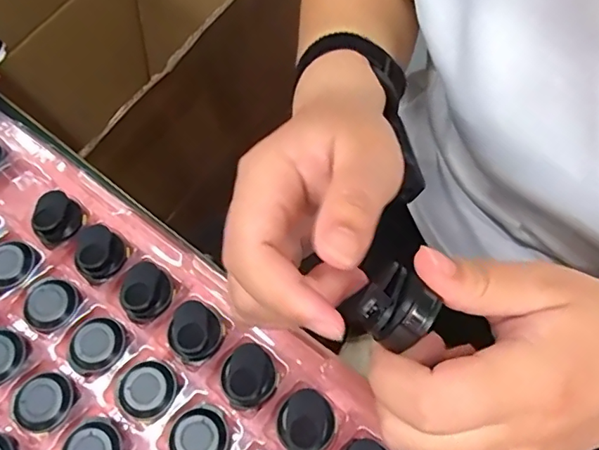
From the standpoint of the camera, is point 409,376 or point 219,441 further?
point 219,441

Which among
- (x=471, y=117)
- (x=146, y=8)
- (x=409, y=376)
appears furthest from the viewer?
(x=146, y=8)

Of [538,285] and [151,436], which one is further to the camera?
[151,436]

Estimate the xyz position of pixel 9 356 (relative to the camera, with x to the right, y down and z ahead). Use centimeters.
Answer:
(-15.1, 6.9, 26.8)

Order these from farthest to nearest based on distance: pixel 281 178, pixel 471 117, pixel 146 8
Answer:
pixel 146 8 > pixel 471 117 > pixel 281 178

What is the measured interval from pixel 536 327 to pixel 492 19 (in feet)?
0.506

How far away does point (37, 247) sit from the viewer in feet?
0.991

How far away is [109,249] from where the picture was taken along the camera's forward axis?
28.9cm

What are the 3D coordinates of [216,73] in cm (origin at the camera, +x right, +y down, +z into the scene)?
(-10.1, -18.3, 62.2)

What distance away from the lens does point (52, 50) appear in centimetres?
88.5

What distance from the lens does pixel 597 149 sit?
0.237m

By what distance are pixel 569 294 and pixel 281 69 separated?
60.6 centimetres

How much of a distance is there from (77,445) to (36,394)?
1.38 inches

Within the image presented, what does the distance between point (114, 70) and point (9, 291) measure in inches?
32.80

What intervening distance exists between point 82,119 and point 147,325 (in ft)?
2.820

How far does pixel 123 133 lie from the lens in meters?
0.517

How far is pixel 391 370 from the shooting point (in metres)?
0.175

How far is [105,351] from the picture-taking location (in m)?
0.270

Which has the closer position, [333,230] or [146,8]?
[333,230]

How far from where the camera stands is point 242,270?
17.7 centimetres

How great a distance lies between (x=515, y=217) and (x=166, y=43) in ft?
2.544

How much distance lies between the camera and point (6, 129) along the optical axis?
1.104 ft

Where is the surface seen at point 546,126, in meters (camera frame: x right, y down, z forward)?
(0.119, -0.048, 0.249)
